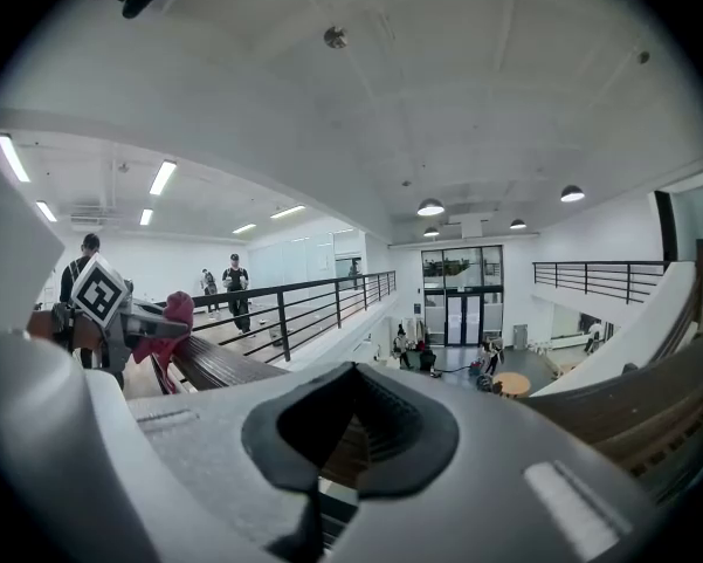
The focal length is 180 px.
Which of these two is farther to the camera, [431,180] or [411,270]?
[411,270]

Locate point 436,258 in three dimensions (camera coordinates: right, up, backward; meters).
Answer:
(3.616, 0.983, -6.963)

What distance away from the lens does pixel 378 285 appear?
5.180 m

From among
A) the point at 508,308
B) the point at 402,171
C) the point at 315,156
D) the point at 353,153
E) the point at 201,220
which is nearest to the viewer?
the point at 315,156

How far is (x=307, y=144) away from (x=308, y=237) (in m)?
3.765

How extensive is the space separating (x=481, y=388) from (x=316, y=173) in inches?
246.46

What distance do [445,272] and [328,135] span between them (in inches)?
258.74

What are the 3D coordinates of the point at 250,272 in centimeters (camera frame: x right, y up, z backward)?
(-418.3, 37.2, -677.9)

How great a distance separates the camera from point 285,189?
1.843 meters

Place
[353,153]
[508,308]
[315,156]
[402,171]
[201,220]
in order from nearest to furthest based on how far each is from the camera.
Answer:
[315,156], [353,153], [402,171], [201,220], [508,308]

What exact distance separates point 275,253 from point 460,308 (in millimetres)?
7741

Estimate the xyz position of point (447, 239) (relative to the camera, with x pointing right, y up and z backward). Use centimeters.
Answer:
(390.9, 170.9, -652.2)

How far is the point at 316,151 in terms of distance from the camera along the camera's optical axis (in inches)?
86.52

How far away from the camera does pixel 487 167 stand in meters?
3.208

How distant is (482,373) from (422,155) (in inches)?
263.12

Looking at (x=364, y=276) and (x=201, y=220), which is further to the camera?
(x=201, y=220)

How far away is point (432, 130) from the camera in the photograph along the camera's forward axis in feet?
8.080

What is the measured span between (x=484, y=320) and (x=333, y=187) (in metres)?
7.673

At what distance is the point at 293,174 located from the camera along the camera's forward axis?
1838 mm

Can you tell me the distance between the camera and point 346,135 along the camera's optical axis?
2.705 metres

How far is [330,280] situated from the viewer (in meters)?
2.771

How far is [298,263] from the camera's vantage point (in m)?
5.699

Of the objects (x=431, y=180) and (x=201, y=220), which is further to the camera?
(x=201, y=220)
